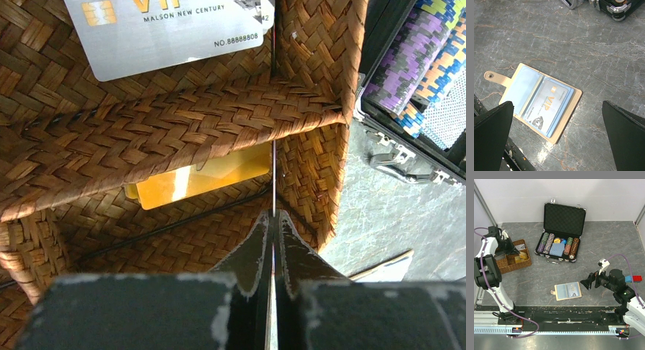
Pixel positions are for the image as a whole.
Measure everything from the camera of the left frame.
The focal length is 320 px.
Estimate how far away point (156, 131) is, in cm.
14.2
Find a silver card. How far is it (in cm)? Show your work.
Position in the image: (167, 33)
Endpoints: (79, 39), (263, 39)
Apparent size = 263 − 79 = 184 px
True size ≈ 8.5 cm
Depth = focal length × true size / apparent size = 320 × 8.5 / 184 = 14.8 cm
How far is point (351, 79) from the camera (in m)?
0.151
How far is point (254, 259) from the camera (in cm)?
8.6
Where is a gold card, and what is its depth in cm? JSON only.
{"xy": [197, 176], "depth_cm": 19.3}
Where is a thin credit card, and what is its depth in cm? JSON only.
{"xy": [215, 173], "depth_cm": 19.9}
